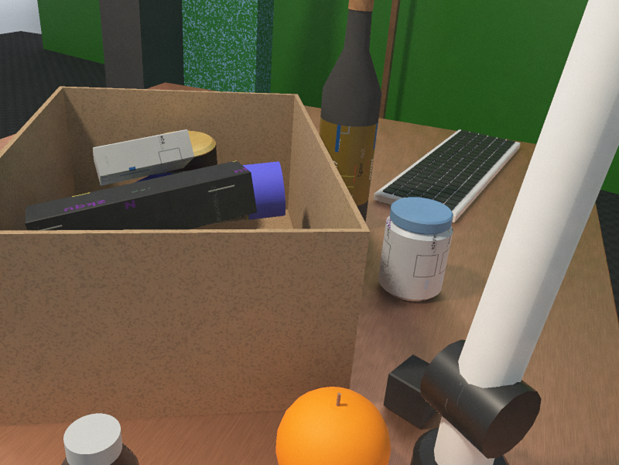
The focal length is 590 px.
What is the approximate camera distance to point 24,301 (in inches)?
16.43

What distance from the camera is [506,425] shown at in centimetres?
37.0

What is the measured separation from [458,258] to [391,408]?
0.309m

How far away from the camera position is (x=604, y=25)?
0.296 meters

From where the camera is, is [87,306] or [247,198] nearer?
[87,306]

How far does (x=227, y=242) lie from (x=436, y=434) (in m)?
0.211

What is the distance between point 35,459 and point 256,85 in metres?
1.639

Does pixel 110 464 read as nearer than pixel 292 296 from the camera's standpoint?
Yes

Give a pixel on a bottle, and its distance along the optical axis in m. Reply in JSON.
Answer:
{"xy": [353, 106], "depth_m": 0.726}

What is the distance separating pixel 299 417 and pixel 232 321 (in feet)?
0.302

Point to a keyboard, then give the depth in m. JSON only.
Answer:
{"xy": [452, 171], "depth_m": 1.005}

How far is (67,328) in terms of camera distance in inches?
17.04

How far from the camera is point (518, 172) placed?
1075 mm

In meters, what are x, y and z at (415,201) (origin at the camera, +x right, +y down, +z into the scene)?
(0.120, -0.035, 0.666)

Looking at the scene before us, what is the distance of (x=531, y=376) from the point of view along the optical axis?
564 mm

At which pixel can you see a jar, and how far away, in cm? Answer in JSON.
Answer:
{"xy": [415, 248], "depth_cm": 63.1}

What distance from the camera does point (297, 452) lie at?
390 millimetres

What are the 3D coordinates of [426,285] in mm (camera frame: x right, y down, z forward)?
(130, 59, 653)

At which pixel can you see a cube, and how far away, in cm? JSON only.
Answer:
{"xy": [408, 392], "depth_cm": 48.8}

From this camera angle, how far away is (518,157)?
45.31 inches

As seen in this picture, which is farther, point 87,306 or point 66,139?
point 66,139
